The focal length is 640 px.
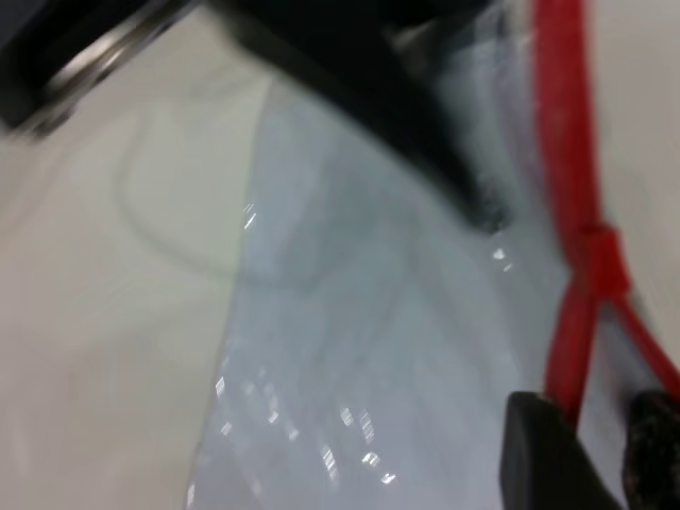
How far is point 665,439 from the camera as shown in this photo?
11.4 cm

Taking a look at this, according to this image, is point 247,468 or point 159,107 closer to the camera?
point 247,468

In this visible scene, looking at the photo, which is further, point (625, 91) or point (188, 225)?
point (188, 225)

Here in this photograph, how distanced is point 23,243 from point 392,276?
0.204 m

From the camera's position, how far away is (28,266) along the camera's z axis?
34.1 cm

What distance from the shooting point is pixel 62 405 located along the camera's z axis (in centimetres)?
31.1

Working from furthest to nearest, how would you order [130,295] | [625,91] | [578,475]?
[130,295] → [625,91] → [578,475]

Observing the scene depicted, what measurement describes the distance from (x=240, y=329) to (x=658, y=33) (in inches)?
8.64

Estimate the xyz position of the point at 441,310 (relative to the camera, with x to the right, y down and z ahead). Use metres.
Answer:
(0.043, 0.020, 0.258)

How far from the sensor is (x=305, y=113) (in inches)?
12.33

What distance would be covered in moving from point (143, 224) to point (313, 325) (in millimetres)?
108

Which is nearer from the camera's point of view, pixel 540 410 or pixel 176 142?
pixel 540 410

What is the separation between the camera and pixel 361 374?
0.875 ft

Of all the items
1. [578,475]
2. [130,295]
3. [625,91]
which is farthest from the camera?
[130,295]

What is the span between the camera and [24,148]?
1.192 feet

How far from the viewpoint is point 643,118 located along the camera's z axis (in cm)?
26.5

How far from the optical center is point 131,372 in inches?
12.00

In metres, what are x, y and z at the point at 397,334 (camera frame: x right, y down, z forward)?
(0.026, 0.030, 0.264)

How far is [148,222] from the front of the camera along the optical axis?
32.5 cm

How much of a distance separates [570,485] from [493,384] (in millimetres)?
155

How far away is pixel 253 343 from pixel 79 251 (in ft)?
0.369

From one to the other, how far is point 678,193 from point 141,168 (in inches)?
9.75

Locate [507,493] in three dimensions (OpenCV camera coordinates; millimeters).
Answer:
(32, 43, 120)
